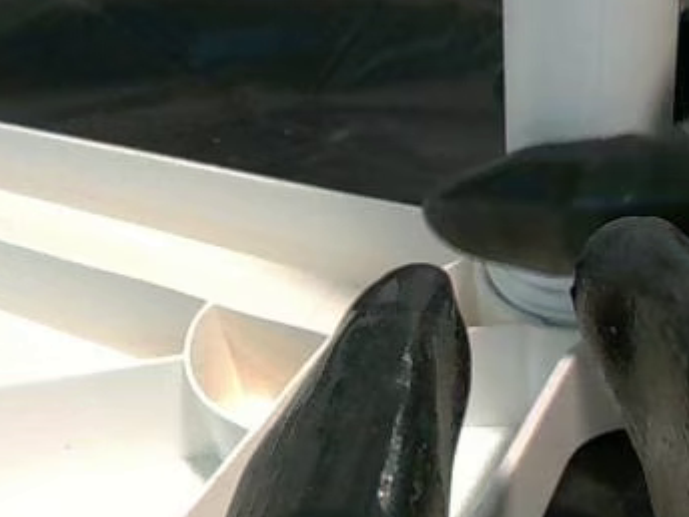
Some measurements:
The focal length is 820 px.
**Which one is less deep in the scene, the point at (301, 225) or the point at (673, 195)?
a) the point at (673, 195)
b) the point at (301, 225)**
a)

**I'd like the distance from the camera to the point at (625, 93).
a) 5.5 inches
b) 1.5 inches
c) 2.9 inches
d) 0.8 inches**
a)

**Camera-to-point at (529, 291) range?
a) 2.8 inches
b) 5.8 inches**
b)

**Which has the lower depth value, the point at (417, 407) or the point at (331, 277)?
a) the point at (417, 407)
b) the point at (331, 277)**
a)

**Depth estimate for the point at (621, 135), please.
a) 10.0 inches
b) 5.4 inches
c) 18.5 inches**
b)

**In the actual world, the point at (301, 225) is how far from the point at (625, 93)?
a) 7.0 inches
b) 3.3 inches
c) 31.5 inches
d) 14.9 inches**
b)

